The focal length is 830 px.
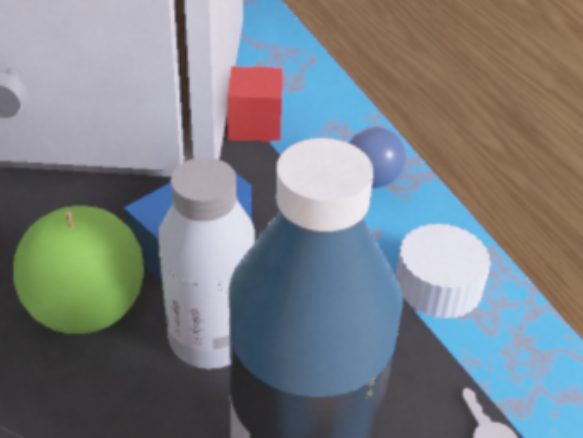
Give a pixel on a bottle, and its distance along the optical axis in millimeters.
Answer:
(202, 259), 388 millimeters

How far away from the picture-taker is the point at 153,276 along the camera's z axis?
0.489 metres

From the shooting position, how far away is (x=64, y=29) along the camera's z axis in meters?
0.464

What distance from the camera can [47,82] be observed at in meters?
0.490

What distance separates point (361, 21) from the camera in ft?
4.373

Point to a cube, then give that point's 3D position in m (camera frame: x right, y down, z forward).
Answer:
[255,103], at (-0.024, -0.078, 0.562)

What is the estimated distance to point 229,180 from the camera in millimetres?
381

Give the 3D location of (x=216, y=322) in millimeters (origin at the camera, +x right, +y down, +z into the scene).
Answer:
(-38, 52, 418)

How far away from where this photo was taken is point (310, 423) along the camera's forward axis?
308mm

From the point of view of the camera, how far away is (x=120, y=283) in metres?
0.426

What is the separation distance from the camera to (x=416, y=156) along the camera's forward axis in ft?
1.908

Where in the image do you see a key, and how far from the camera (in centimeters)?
(491, 435), 42.0 centimeters
